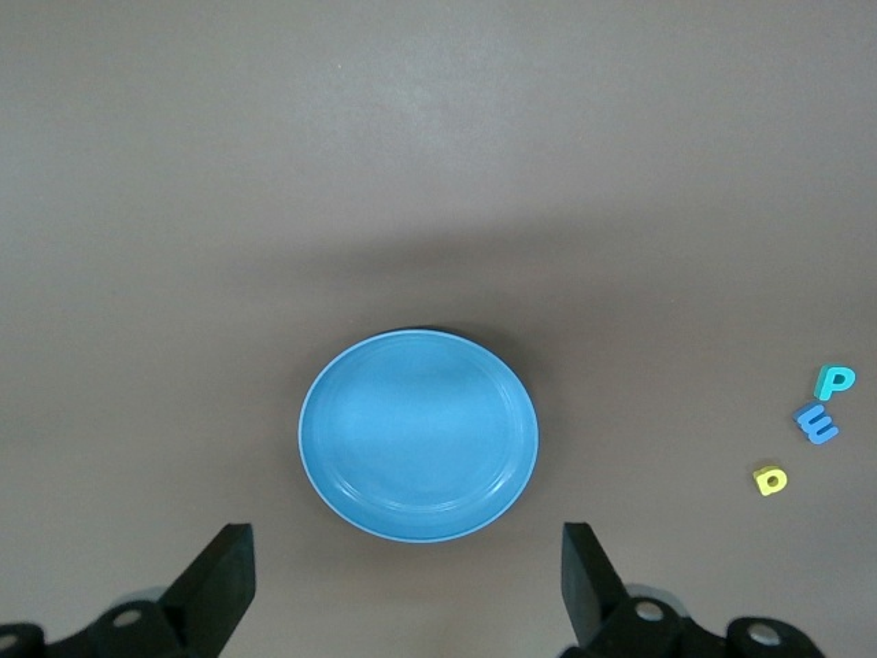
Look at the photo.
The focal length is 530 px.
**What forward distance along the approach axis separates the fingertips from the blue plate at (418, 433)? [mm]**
About 290 millimetres along the axis.

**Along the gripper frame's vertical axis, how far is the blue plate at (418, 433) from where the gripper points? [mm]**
The gripper should go 48 millimetres down.

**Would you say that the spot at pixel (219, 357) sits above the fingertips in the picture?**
Yep.

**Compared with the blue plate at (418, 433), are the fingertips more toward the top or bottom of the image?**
The fingertips are closer to the bottom edge than the blue plate at (418, 433).

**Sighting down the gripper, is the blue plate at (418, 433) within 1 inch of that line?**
nope

